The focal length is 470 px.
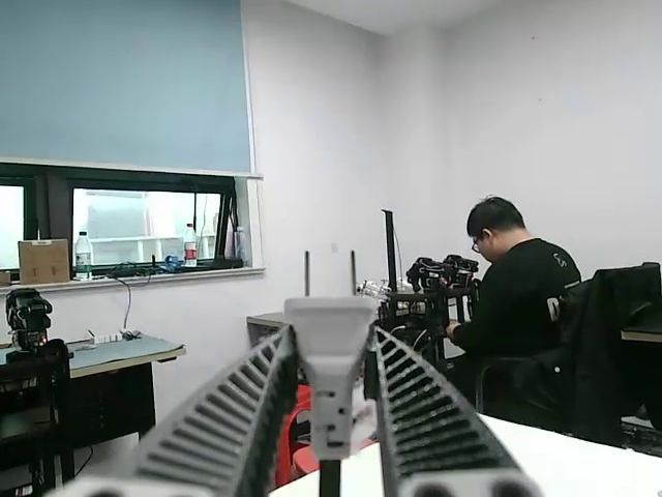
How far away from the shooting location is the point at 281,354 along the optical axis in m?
0.115

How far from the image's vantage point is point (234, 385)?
10.3cm

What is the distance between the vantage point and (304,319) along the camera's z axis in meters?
0.128

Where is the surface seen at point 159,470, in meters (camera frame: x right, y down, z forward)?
(-0.028, 0.040, 0.082)

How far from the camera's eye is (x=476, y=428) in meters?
0.092

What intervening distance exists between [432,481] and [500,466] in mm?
15

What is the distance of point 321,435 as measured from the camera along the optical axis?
0.123 meters

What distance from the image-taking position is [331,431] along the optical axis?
4.80 inches

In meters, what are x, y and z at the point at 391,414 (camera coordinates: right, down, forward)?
(0.014, 0.035, 0.096)

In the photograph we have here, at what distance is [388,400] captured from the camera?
10.0cm

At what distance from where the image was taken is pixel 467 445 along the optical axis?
0.287 ft

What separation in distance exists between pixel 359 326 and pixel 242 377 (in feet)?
0.118

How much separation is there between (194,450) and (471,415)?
0.177 ft

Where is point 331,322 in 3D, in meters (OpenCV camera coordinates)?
(0.003, 0.021, 0.127)

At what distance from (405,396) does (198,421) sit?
1.69 inches

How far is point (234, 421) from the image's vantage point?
9.3 centimetres
